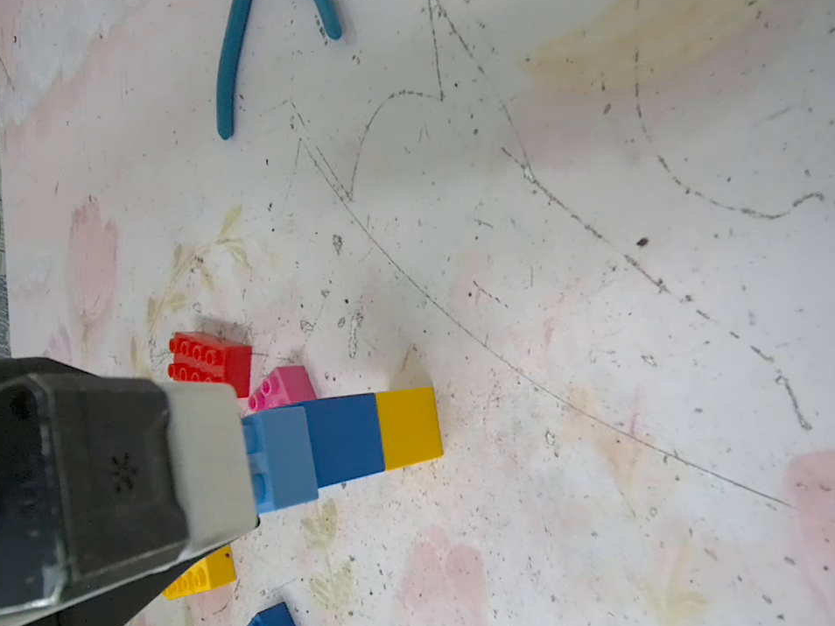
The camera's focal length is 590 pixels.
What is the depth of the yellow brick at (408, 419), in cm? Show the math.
Real size ≈ 3.1 cm
Edge pixels: (404, 391), (415, 463)
Size in the image = √((415 - 404)² + (463 - 391)²) = 73 px
Distance from the camera = focal length · real size / size in the image = 590 · 3.1 / 73 = 25.1 cm
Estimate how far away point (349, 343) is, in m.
0.32
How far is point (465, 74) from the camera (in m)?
0.26
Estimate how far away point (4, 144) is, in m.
0.68
